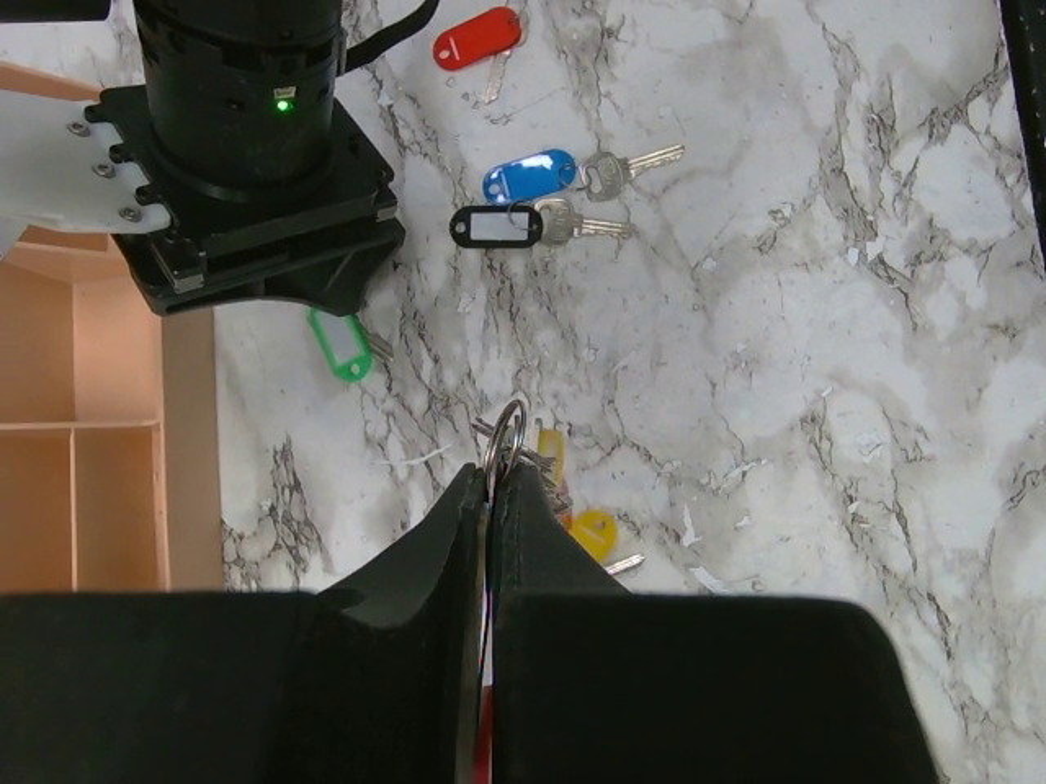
- How much jaw opening does the blue key at 546,172 require (centimeters)?
- 2.1 centimeters
- how long is the blue key at 546,172
(A) 4.8 centimeters
(B) 14.5 centimeters
(C) 10.1 centimeters
(D) 7.0 centimeters
- A
